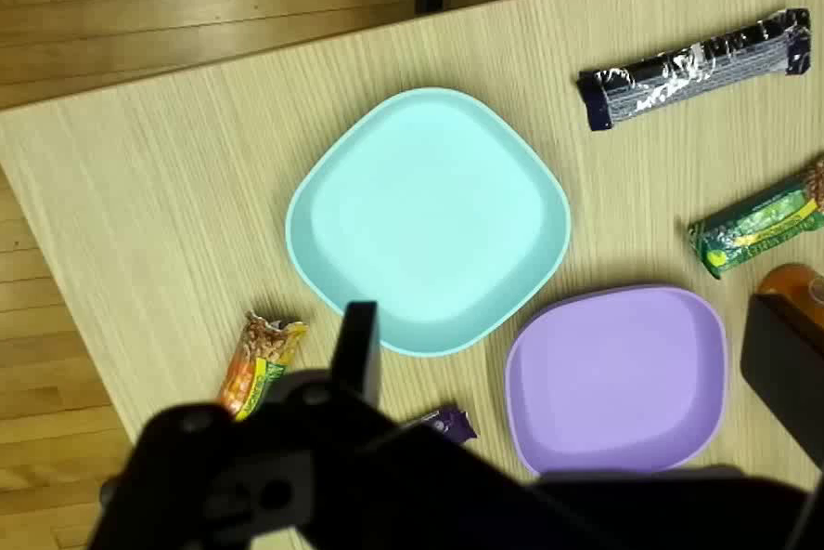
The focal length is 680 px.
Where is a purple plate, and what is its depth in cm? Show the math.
Location: (616, 360)
Endpoints: (505, 381), (725, 377)
Apparent size = √((725 − 505)² + (381 − 377)²) = 220 px
Physical size ≈ 18.6 cm
Distance from the camera = focal length × physical size ÷ apparent size = 680 × 18.6 ÷ 220 = 57.5 cm
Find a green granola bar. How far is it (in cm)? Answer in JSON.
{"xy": [810, 199], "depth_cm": 51.7}
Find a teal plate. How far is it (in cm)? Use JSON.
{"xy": [426, 222], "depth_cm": 52.0}
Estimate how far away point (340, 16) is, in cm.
114.6
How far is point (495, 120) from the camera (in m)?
0.47
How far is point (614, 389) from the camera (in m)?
0.59
